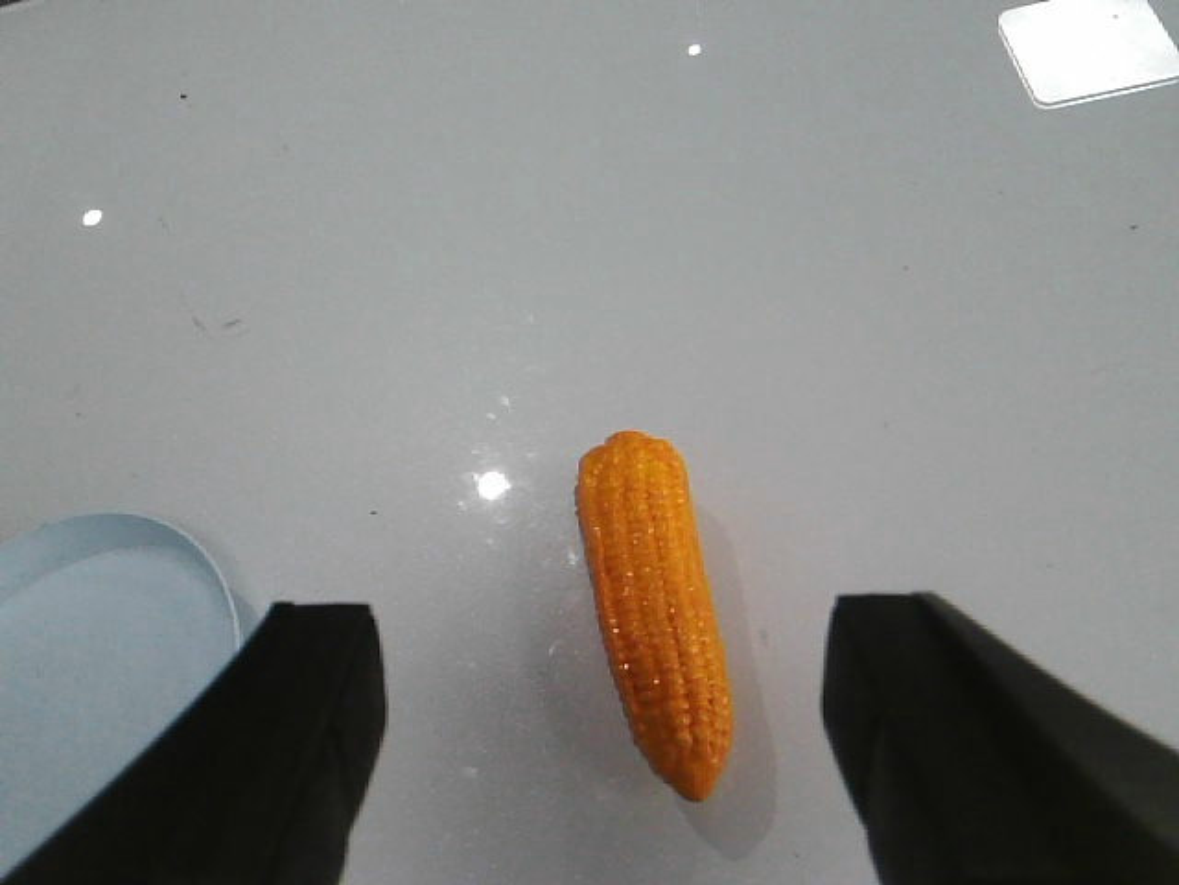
At full length, the corn at (645, 557) measures close to 136 millimeters.
Side to side, the width of the corn at (645, 557) is about 41 millimeters.
